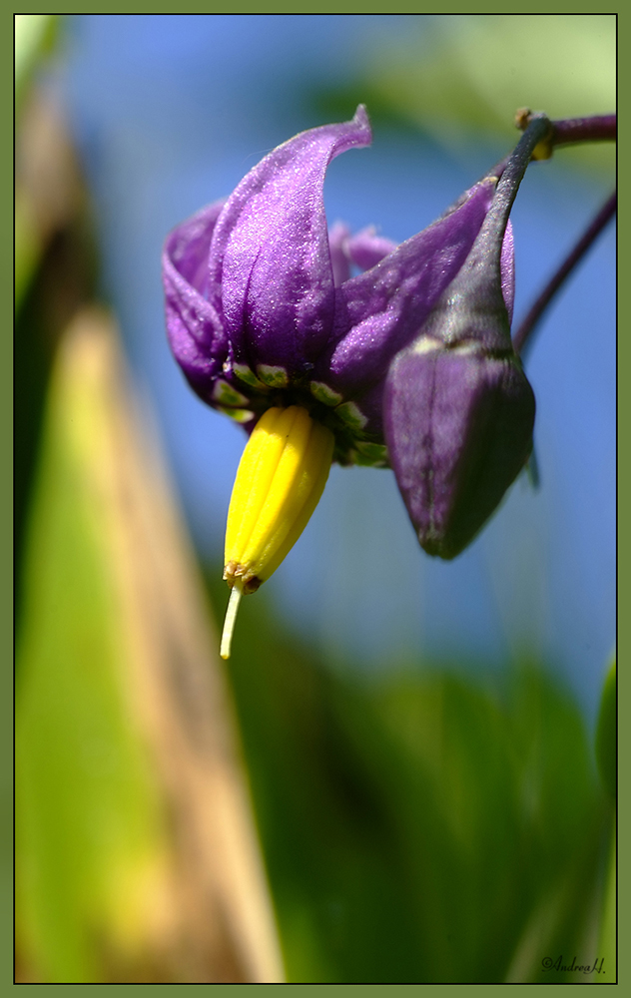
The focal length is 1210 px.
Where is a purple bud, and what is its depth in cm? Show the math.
Pixel: (464, 390)
Endpoints: (434, 552), (542, 118)
Apparent size = √((542 − 434)² + (552 − 118)²) = 447 px
True size ≈ 1.3 cm
Distance from the camera = focal length × true size / apparent size = 1210 × 1.3 / 447 = 3.5 cm
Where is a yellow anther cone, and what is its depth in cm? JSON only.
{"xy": [273, 499], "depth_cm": 3.9}
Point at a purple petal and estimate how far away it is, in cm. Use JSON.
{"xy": [282, 251], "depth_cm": 3.9}
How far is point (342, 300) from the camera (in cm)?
3.9
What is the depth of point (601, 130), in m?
0.042
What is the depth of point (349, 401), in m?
0.040
